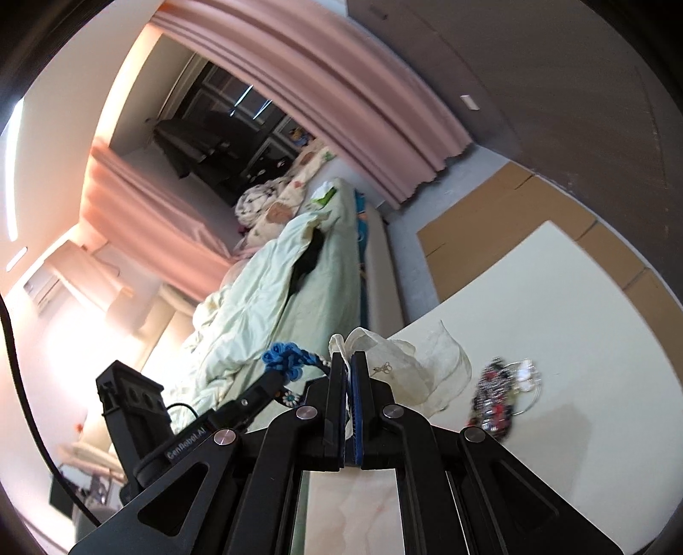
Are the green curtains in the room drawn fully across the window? The curtains are pink, not green, and they are not fully drawn.
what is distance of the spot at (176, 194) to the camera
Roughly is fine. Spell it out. one hundred eighty-three centimetres
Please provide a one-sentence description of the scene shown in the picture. A black gripper is positioned over a white table bearing jewelry and sheer white fabric, in a room with a bed and pink curtains.
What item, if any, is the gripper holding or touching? A sheer white fabric pouch.
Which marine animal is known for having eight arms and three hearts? The octopus.
